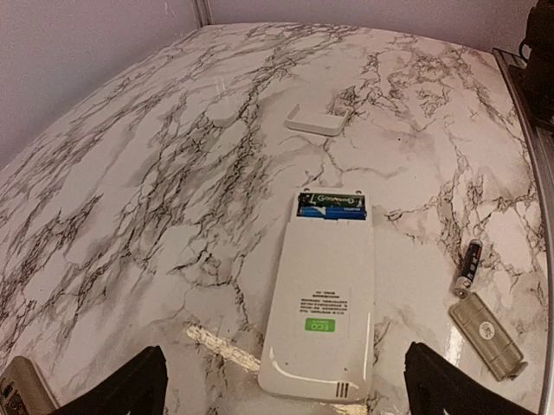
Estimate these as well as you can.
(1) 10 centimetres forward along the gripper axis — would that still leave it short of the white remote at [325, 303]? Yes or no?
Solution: no
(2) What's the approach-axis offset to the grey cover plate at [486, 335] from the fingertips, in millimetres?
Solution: The axial distance from the jaws to the grey cover plate at [486, 335] is 28 millimetres.
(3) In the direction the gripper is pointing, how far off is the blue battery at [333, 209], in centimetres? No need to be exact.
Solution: The along-axis distance from the fingertips to the blue battery at [333, 209] works out to 11 centimetres.
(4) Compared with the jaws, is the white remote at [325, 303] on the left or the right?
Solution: With respect to the fingers, the white remote at [325, 303] is located on the right.
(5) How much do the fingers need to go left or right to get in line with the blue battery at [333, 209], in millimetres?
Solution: With respect to the gripper tips, the lateral displacement of the blue battery at [333, 209] is 33 millimetres to the right.
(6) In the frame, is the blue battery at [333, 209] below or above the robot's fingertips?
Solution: The blue battery at [333, 209] appears above the robot's fingertips in the frame.
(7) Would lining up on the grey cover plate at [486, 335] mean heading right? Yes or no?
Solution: yes
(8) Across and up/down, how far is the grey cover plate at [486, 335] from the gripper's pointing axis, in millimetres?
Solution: The in-plane displacement from the gripper axis to the grey cover plate at [486, 335] amounts to 117 millimetres to the right and 31 millimetres down.
